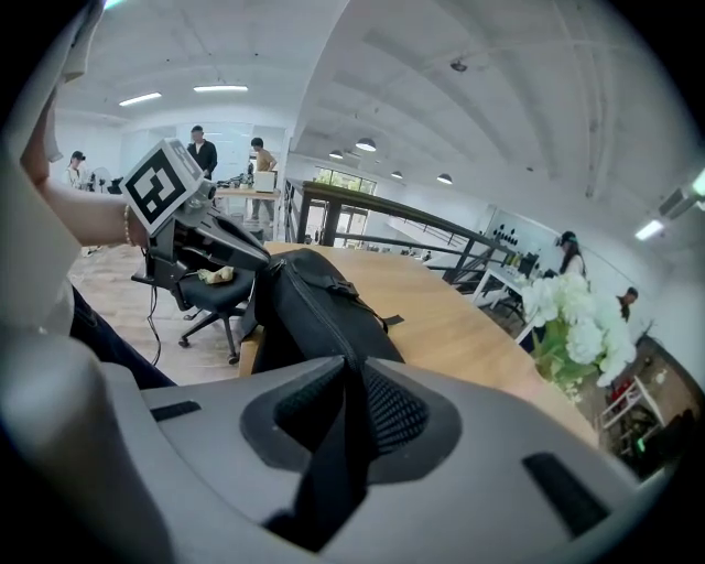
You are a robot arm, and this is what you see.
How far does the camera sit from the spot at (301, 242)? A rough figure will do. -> 82 centimetres.
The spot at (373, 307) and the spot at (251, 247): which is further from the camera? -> The spot at (373, 307).
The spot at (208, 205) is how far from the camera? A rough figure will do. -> 16 centimetres.
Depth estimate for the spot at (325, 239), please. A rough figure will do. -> 87 centimetres.
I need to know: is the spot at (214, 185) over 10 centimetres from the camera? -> Yes.
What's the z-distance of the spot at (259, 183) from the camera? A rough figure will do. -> 175 centimetres.
